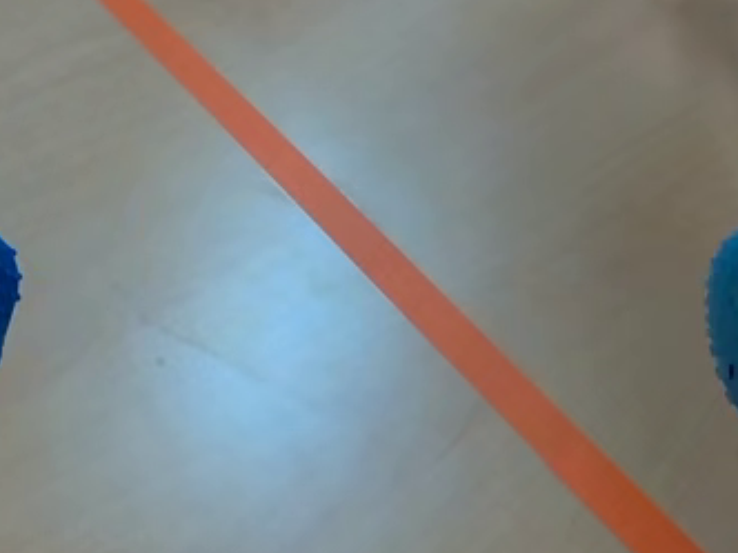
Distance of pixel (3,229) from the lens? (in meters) 0.353 meters
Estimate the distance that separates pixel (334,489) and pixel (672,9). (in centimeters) 32.5 centimeters
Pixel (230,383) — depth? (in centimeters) 32.7 centimeters
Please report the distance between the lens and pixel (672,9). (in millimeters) 475 millimeters
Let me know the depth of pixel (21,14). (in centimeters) 42.5 centimeters
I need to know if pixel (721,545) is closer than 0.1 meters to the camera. no
